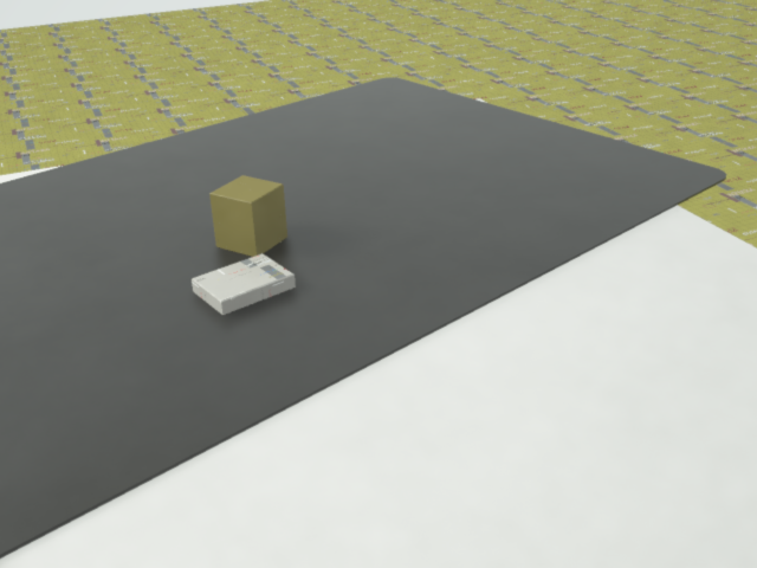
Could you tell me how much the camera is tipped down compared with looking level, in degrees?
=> 29
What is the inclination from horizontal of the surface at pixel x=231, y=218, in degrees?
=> 90
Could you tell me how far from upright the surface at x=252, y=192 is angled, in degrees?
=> 90
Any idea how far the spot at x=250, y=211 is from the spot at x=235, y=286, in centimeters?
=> 7
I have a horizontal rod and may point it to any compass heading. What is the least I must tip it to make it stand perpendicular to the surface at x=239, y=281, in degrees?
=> 90
